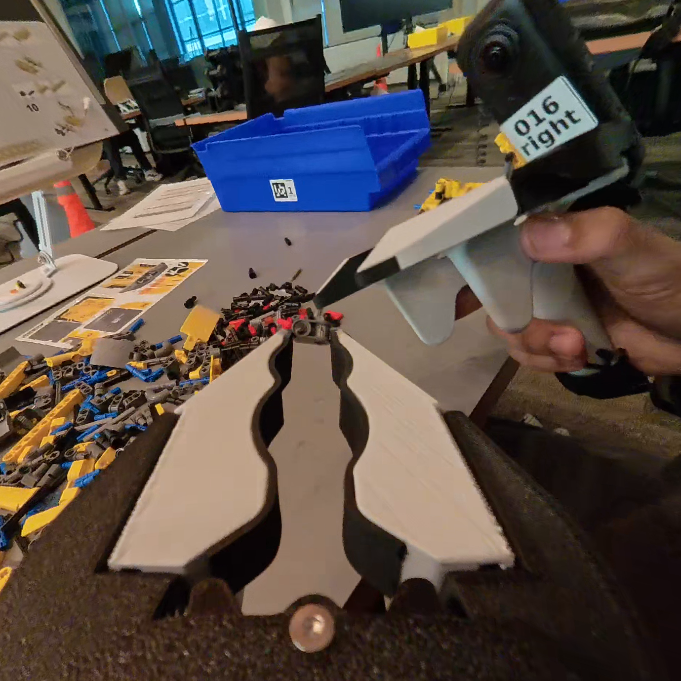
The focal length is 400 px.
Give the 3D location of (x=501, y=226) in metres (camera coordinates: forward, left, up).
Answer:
(0.169, -0.064, 0.044)

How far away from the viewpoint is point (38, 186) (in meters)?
0.437

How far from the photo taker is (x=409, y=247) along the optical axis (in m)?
0.147

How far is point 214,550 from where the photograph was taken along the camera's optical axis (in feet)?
0.200

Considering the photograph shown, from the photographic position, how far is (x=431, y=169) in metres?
0.660

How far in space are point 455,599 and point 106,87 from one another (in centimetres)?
505.9

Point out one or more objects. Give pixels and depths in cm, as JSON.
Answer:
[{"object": "grey table", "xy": [421, 362], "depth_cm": 28.5}, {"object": "blue bin", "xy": [318, 157], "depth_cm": 52.7}, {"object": "sticker sheet", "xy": [118, 300], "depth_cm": 45.1}]

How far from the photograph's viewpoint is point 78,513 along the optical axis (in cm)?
6.5

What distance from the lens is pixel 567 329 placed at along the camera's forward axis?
7.88 inches

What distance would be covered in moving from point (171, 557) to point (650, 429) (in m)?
1.311

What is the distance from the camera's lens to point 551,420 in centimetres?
112.7

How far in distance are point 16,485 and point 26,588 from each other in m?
0.244

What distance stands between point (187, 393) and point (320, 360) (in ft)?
0.341

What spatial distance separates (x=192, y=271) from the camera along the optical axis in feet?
1.584

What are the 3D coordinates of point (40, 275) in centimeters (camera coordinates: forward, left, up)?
(54.9, 42.9, 8.9)
